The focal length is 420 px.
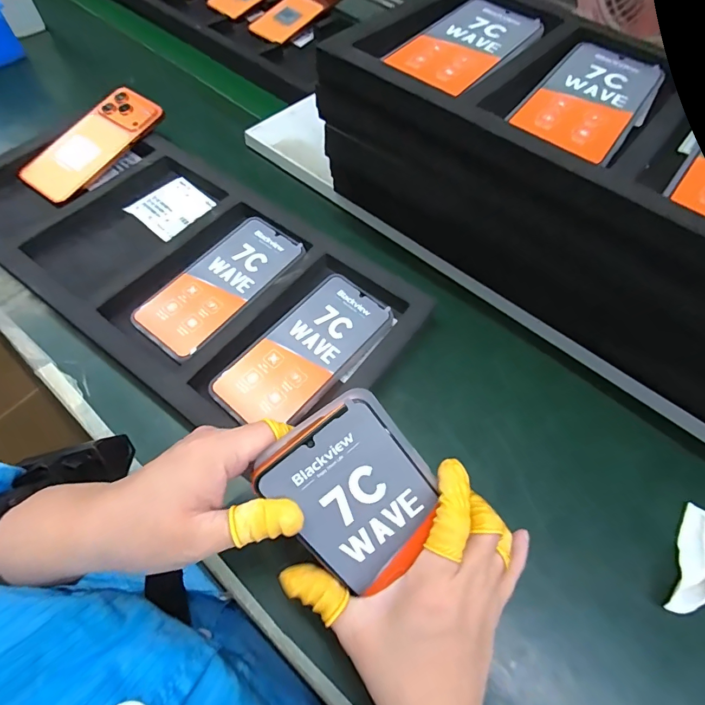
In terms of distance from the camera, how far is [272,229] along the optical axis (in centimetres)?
43.5

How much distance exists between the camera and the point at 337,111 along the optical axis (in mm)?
357

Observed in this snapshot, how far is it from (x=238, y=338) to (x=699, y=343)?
13.93 inches

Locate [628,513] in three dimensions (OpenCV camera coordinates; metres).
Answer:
(0.220, 0.128, 0.331)

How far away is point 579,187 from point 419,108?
12.5 cm

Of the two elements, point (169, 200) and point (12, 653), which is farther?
point (169, 200)

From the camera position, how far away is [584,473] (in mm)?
342

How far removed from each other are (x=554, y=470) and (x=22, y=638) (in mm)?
352

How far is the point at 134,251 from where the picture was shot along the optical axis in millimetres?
418

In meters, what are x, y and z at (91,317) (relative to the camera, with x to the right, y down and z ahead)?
(-0.231, -0.031, 0.367)

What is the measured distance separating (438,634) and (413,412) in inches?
7.19

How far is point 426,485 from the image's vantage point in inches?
9.30

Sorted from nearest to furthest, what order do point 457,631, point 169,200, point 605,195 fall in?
point 457,631 < point 605,195 < point 169,200

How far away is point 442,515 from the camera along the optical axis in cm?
22.7

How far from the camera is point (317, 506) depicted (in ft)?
0.729

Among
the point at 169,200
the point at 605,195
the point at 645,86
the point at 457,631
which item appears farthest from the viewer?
the point at 169,200

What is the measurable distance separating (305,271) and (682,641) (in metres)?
0.409

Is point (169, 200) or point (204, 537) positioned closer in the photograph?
point (204, 537)

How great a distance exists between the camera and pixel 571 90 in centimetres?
32.9

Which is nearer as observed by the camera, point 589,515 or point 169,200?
point 589,515

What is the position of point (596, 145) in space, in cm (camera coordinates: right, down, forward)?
(17.2, -14.6, 29.3)

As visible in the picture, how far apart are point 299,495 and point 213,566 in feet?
0.443

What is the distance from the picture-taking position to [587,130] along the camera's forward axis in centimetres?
30.1
